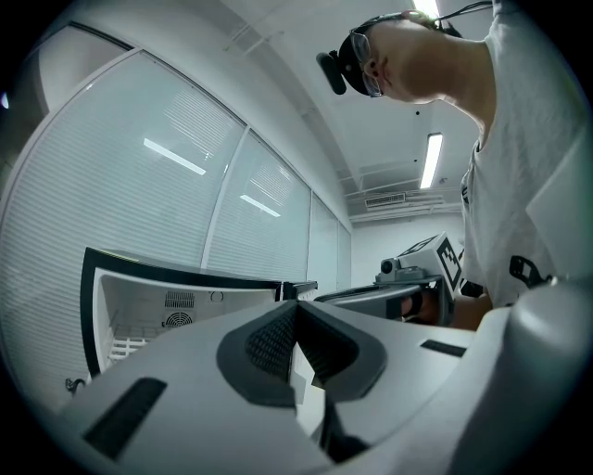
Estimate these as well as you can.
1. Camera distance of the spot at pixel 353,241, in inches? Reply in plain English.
Depth: 130.0 inches.
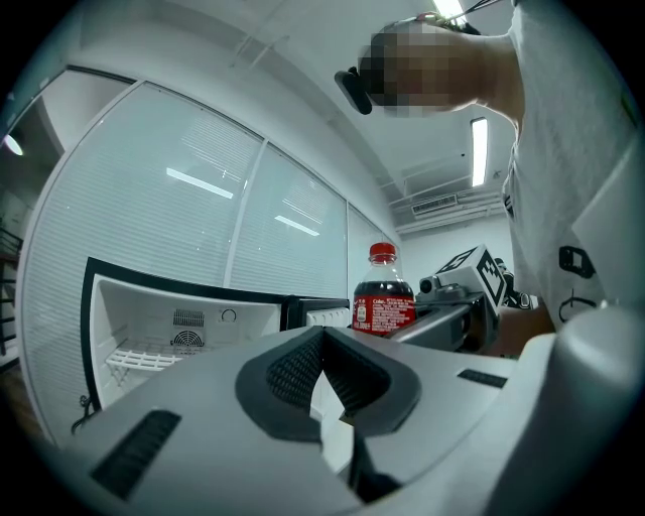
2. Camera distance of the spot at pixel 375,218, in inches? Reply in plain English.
Depth: 87.3 inches.
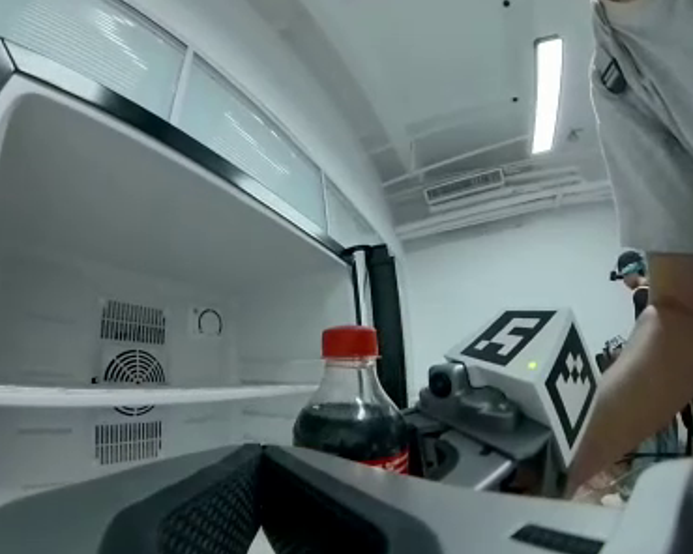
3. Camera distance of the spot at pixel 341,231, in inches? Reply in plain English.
Depth: 75.1 inches.
